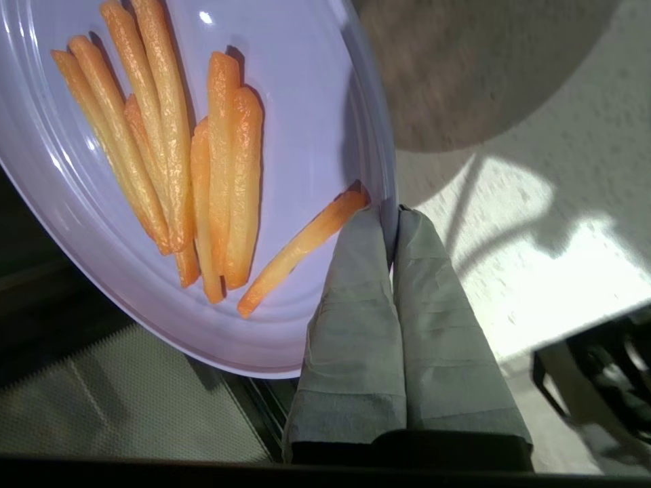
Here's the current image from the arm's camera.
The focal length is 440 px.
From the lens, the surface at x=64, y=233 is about 21.1 cm away.
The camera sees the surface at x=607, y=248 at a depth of 18.8 cm.
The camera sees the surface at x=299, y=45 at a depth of 12.7 cm.
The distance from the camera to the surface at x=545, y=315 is 22.0 cm.
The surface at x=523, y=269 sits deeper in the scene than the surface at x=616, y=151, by 4.7 cm.
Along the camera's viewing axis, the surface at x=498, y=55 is 18.8 cm out.
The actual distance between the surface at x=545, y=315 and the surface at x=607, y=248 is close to 4.9 cm.
